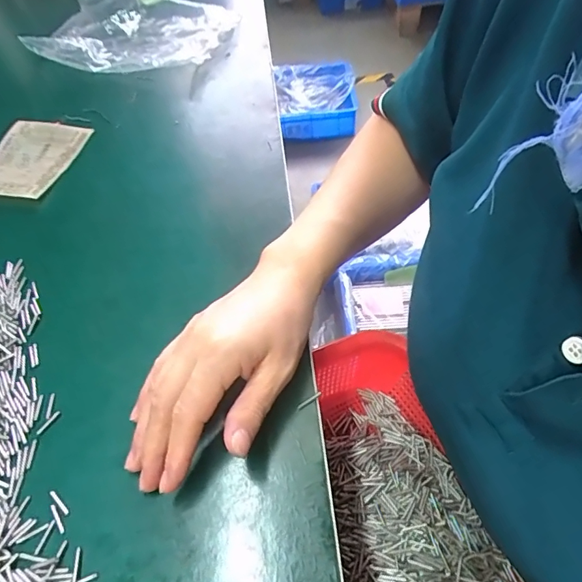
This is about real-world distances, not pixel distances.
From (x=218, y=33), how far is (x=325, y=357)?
0.45 metres

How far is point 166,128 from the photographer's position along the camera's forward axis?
0.47 meters

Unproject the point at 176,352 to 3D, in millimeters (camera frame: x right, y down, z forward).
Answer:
(-69, 37, 278)

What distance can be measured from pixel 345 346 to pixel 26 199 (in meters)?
0.32

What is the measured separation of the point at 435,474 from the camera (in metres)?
0.37

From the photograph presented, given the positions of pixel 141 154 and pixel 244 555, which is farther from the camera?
pixel 141 154

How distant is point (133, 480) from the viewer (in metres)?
0.27

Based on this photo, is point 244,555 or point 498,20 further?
point 244,555

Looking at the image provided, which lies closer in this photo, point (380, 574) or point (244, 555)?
point (244, 555)

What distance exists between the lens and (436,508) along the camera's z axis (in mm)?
342

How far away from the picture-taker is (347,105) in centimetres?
157.3

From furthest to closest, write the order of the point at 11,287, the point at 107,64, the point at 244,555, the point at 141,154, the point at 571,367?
the point at 107,64, the point at 141,154, the point at 11,287, the point at 244,555, the point at 571,367

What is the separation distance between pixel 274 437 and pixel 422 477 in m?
0.15

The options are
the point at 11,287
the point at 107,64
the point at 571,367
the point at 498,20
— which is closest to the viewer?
the point at 571,367

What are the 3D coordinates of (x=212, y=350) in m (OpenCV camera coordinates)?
(-0.044, 0.033, 0.255)

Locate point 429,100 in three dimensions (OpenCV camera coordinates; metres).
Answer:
(0.091, -0.125, 0.299)

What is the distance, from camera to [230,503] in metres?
0.26

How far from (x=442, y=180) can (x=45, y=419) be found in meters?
0.28

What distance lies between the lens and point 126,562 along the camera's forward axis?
0.25m

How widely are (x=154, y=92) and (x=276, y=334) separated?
0.39 meters

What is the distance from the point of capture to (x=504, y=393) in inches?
8.26

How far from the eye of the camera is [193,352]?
0.27 m

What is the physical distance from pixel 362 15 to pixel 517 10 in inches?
90.75
